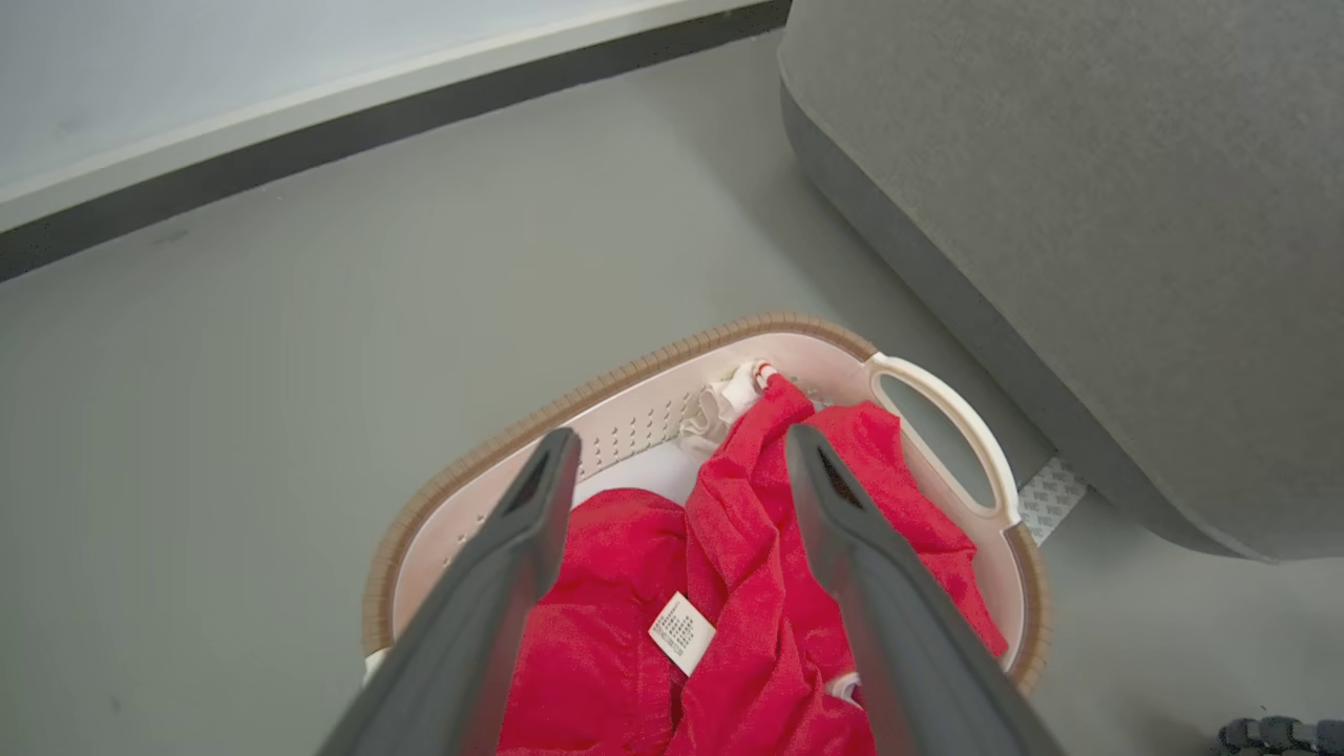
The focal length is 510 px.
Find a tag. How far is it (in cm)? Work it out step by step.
Position in the image: (684, 631)
Opposite edges: (665, 651), (702, 615)
Apparent size = sqrt((702 - 665)**2 + (651 - 615)**2) = 52 px
Physical size ~ 2.7 cm
Depth = focal length * physical size / apparent size = 510 * 2.7 / 52 = 26.5 cm
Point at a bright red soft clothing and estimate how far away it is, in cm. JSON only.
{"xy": [604, 699], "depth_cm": 24.1}
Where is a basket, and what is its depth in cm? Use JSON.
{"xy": [627, 411], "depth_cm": 30.6}
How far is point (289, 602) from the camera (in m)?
0.329
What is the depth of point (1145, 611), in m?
0.398
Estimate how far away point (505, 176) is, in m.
0.498
